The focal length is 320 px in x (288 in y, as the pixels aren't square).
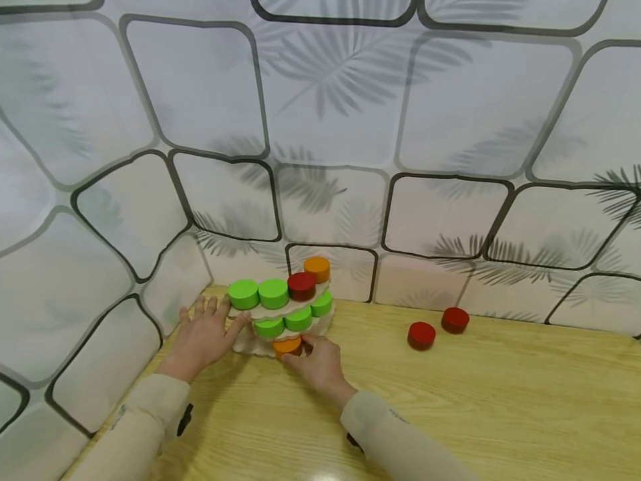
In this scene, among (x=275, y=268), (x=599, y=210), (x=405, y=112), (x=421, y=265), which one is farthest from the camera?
(x=275, y=268)

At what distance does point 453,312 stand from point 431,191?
1.055ft

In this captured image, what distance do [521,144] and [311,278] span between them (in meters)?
0.421

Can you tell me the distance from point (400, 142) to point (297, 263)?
0.357 m

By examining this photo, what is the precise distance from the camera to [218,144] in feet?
1.708

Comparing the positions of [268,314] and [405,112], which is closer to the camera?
[405,112]

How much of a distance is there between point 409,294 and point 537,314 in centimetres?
28.9

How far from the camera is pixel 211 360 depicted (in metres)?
0.509

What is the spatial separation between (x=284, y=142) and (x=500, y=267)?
478mm

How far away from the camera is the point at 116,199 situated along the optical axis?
507 millimetres

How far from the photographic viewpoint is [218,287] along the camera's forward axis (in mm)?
796

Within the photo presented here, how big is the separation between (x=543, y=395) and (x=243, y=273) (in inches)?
25.55

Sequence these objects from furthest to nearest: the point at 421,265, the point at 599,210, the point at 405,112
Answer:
the point at 421,265, the point at 599,210, the point at 405,112

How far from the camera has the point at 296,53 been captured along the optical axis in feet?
1.344

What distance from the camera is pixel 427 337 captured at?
636mm

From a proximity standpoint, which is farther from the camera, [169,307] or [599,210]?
[169,307]

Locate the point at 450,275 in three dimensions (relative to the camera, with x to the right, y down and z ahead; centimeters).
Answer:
(26.5, 7.8, 63.7)

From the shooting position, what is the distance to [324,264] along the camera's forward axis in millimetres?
641

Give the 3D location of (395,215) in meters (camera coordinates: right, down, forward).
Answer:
(0.134, -0.050, 0.561)

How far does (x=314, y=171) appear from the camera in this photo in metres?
0.526

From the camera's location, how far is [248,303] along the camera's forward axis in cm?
59.2

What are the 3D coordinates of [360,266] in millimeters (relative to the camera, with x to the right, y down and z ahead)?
(85, 60, 673)

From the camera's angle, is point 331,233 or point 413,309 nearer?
point 331,233
